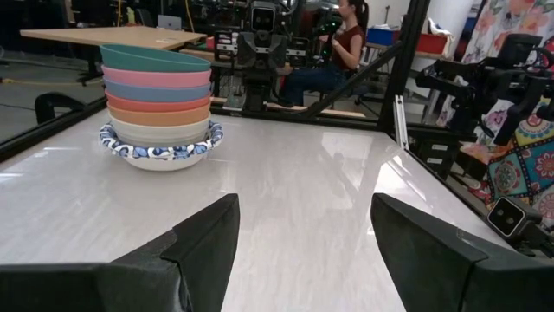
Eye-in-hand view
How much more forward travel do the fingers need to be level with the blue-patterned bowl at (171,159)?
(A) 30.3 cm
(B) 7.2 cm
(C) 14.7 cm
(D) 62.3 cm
A
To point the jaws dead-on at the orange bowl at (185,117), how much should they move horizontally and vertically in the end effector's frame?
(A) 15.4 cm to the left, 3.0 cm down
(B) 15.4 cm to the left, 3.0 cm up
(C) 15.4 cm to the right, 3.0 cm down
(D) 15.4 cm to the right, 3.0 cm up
A
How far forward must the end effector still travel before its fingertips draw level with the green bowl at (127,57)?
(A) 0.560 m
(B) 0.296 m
B
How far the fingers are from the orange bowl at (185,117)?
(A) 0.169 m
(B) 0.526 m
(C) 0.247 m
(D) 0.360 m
D
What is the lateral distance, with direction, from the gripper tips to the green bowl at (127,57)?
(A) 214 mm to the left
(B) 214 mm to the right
A
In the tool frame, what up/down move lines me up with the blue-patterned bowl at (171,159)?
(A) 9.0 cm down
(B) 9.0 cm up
A
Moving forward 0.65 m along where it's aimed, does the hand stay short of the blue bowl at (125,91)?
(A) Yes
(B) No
B
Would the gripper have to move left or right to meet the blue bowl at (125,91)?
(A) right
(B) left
B
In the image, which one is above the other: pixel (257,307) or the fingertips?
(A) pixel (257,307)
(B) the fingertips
B
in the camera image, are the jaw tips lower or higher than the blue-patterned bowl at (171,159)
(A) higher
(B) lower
B
